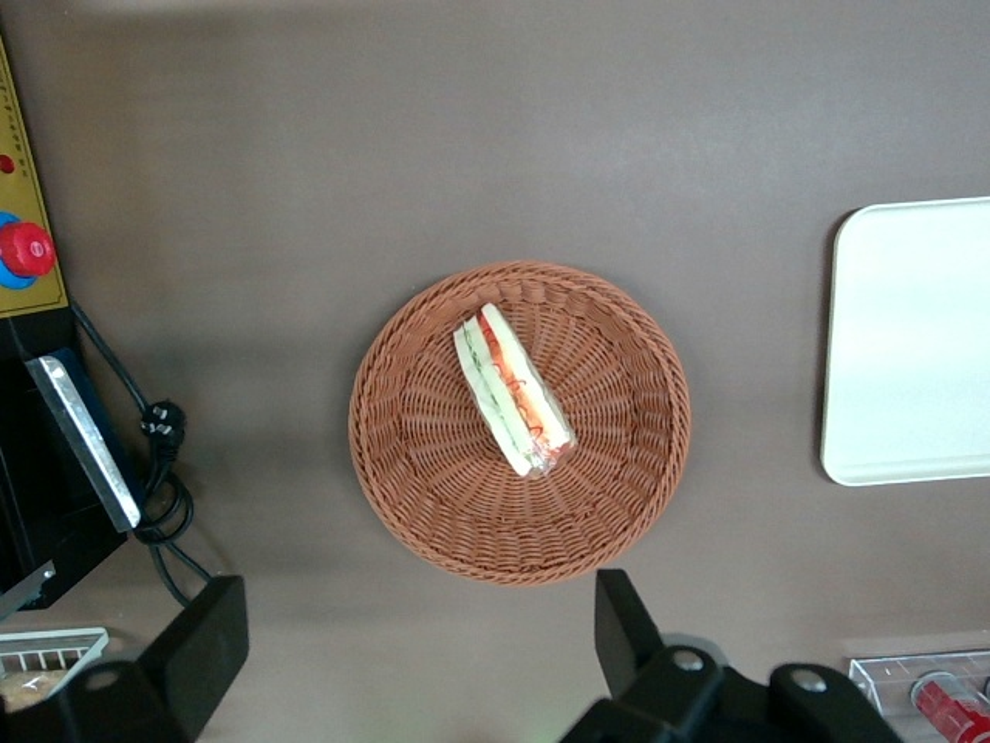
The breadth of the sandwich is about 5.4 centimeters.
The basket is approximately 29.5 centimeters in width.
Checking the sandwich against the basket, the one with less depth is the sandwich.
